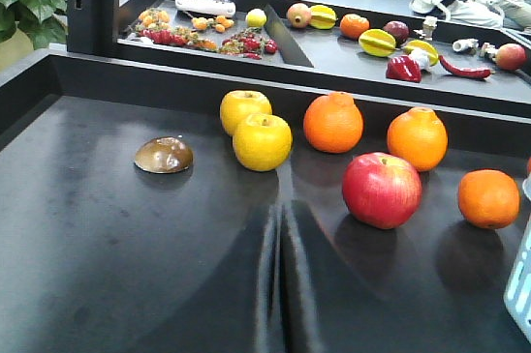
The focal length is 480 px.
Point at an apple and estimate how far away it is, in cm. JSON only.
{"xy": [382, 186], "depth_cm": 56.7}
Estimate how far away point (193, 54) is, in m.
0.895
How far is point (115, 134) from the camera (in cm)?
70.0
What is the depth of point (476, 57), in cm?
152.9
